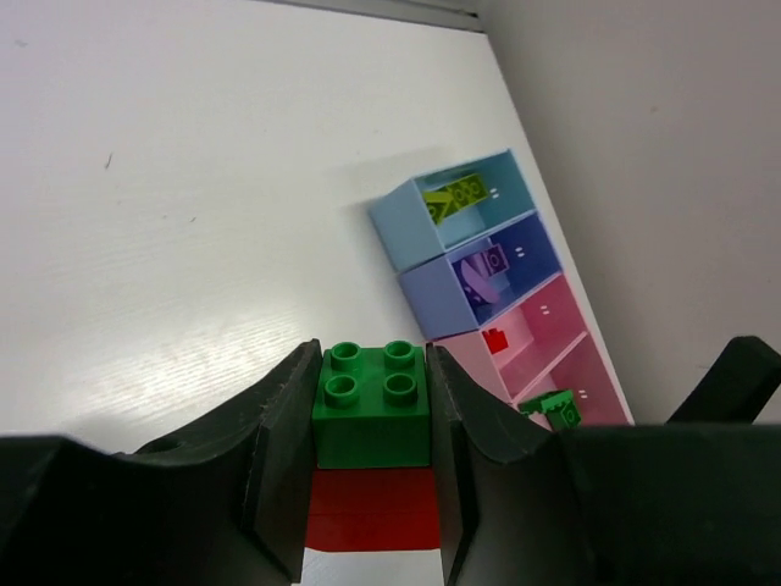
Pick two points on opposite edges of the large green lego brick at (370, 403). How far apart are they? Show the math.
True size ≈ 3.5 cm
Endpoints: (369, 347), (372, 467)
Size in the image = √((372 - 369)² + (467 - 347)²) = 120 px
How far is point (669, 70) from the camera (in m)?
0.599
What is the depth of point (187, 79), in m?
0.393
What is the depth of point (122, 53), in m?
0.366
